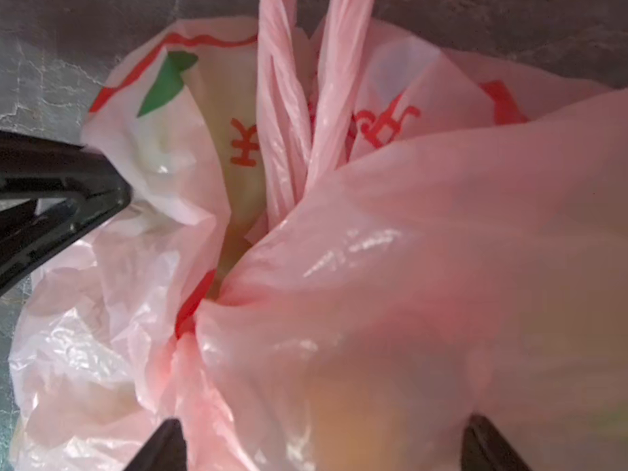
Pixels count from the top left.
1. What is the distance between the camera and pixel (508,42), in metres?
From the lens, pixel (508,42) is about 0.168 m away.
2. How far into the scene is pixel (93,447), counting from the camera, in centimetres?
The camera is separated from pixel (93,447) by 15.8 cm.
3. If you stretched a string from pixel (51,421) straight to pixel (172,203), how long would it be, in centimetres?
Between pixel (51,421) and pixel (172,203), the distance is 8.8 cm.
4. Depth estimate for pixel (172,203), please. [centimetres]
The camera sees pixel (172,203) at a depth of 12.8 cm.
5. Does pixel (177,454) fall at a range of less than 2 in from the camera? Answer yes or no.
no
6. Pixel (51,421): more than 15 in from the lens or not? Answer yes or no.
no
